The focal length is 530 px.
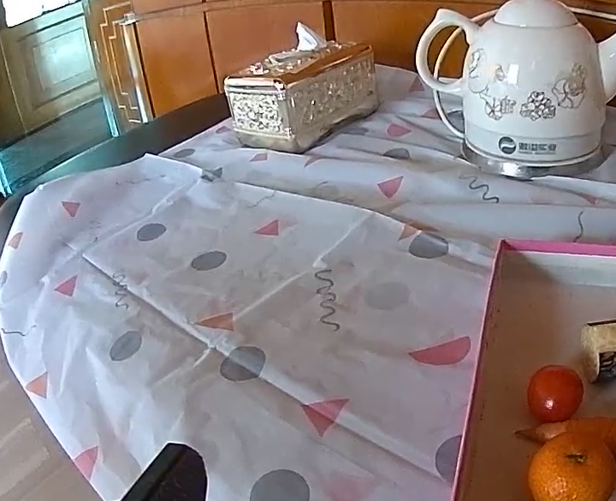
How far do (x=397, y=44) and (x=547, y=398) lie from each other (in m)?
0.64

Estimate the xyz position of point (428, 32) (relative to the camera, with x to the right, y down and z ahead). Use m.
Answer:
(0.116, -0.231, 0.511)

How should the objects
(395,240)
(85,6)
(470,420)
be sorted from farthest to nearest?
(85,6)
(395,240)
(470,420)

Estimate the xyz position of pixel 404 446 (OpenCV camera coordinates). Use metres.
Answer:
(0.046, 0.099, 0.250)

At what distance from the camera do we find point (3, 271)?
0.48 meters

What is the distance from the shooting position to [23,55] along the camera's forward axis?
140.33 inches

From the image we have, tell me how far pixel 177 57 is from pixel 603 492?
1.28 meters

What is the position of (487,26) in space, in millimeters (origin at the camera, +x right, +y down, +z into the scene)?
(167, -226, 468)

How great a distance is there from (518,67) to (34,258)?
51.4 centimetres

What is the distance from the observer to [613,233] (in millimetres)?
363

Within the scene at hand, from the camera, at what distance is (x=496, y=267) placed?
0.31 meters

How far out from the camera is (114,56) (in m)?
2.37

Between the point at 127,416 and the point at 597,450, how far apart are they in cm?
27.6

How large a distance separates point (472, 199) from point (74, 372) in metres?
0.36

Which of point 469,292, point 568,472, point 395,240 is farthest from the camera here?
point 395,240

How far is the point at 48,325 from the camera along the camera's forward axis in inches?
16.56

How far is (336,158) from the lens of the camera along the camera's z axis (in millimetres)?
576

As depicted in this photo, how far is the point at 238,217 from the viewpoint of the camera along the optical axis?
511 millimetres

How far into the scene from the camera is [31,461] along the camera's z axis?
984 millimetres

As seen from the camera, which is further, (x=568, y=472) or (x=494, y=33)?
(x=494, y=33)

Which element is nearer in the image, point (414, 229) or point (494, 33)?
point (414, 229)

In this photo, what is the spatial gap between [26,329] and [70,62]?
422.5 cm

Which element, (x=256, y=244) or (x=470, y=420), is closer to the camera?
(x=470, y=420)
